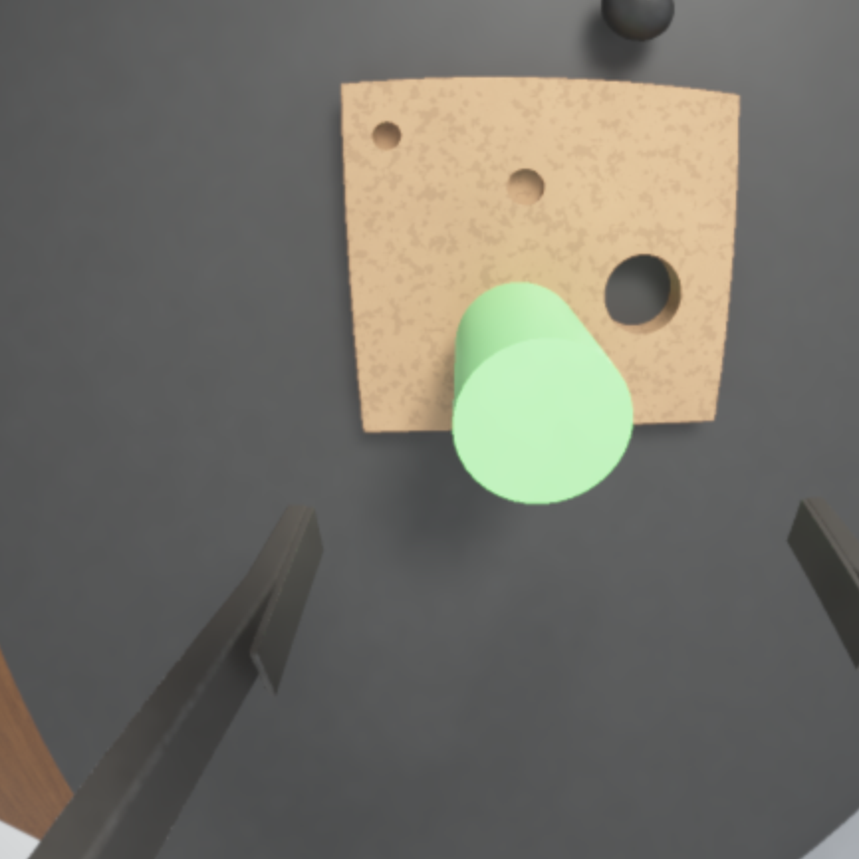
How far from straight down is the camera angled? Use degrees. 25
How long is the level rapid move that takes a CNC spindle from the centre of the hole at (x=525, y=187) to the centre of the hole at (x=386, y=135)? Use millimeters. 49
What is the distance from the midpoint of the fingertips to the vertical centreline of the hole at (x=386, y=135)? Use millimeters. 97
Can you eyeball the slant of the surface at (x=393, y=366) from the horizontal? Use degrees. 0
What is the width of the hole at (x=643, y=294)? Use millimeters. 30
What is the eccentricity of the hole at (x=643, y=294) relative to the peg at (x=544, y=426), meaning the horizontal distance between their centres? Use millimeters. 48
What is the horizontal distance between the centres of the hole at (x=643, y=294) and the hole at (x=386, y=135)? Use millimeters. 104
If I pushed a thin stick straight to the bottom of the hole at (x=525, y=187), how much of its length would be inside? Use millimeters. 5
